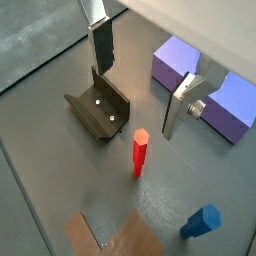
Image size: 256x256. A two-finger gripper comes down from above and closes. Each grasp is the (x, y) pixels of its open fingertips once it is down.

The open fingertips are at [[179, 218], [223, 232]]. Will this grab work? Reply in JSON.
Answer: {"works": true}

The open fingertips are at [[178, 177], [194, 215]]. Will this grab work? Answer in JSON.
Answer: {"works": false, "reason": "finger_hits_object"}

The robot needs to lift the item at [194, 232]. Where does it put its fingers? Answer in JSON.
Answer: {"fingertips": [[191, 201], [210, 245]]}

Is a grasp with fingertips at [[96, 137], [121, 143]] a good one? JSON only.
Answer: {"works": false, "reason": "misses"}

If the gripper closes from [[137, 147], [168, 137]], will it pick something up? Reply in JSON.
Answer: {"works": false, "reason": "finger_hits_object"}

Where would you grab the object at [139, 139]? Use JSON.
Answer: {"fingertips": [[126, 147], [153, 153]]}

